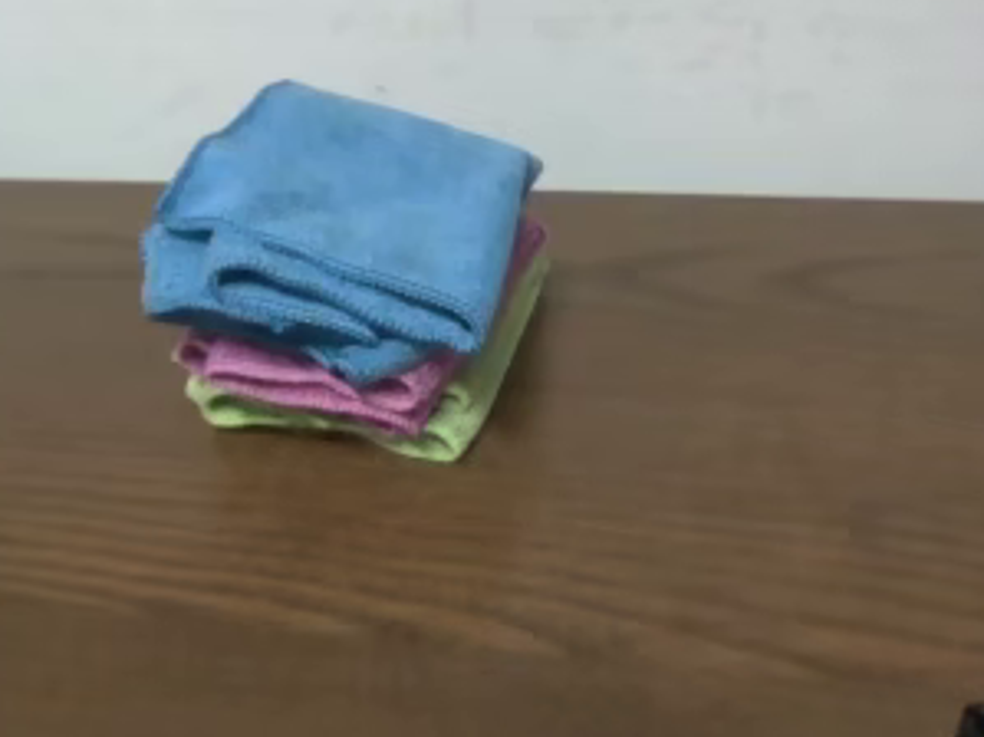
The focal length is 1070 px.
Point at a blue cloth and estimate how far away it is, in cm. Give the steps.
Pixel: (330, 238)
Endpoints: (174, 183), (500, 285)
Apparent size = √((500 − 174)² + (285 − 183)²) = 342 px
True size ≈ 12.6 cm
Distance from the camera = focal length × true size ÷ apparent size = 1070 × 12.6 ÷ 342 = 39.4 cm
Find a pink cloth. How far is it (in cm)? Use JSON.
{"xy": [278, 376], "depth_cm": 39.6}
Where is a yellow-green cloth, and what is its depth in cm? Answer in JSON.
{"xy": [468, 396], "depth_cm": 41.2}
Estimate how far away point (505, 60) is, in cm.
62.3
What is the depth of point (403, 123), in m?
0.446
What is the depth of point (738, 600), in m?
0.339
